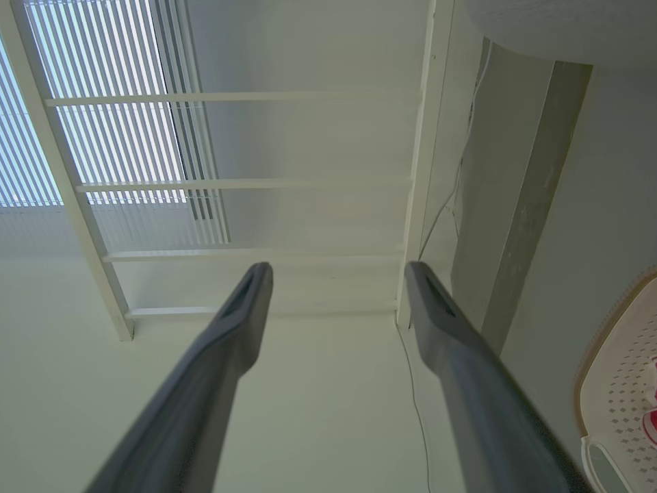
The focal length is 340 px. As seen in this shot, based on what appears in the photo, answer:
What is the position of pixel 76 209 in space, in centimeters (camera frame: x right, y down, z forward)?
(-61.0, -8.8, 79.4)

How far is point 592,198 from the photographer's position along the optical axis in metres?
0.578

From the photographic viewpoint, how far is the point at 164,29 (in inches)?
28.34

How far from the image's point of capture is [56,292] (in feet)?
3.448

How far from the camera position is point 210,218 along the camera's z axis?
103.1 centimetres

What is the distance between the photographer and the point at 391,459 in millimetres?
928

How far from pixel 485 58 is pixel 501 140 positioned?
8.95 inches

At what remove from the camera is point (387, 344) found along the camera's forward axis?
1011mm

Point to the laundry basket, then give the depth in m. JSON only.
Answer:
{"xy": [649, 335], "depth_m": 0.390}

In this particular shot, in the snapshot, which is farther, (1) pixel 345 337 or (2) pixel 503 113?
(1) pixel 345 337

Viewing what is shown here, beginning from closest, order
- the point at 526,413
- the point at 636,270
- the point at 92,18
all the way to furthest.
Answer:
the point at 526,413 < the point at 636,270 < the point at 92,18

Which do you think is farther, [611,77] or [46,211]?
[46,211]

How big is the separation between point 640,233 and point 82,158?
1140 mm

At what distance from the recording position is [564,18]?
23.4 cm

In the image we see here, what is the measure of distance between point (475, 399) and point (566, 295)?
2.422 ft

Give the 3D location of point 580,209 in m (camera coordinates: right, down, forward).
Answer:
(0.464, -0.067, 0.607)

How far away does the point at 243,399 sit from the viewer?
0.957 m

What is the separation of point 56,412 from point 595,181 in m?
1.430
